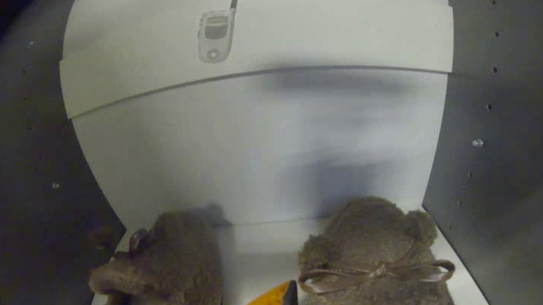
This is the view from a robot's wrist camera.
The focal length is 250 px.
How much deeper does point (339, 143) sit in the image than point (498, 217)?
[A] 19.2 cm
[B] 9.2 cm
B
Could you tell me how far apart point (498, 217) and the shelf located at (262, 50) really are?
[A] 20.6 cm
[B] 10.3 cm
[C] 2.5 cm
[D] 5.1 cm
A
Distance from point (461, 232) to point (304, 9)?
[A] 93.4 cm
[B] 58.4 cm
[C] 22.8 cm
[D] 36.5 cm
C
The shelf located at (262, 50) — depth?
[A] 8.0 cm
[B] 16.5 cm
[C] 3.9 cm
B
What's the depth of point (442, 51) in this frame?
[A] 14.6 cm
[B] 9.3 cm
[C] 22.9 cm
A
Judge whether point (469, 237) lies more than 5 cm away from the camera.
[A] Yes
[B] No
A
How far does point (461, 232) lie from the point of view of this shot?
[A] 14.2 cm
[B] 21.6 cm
A
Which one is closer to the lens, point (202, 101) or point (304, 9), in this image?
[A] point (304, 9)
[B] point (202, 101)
A
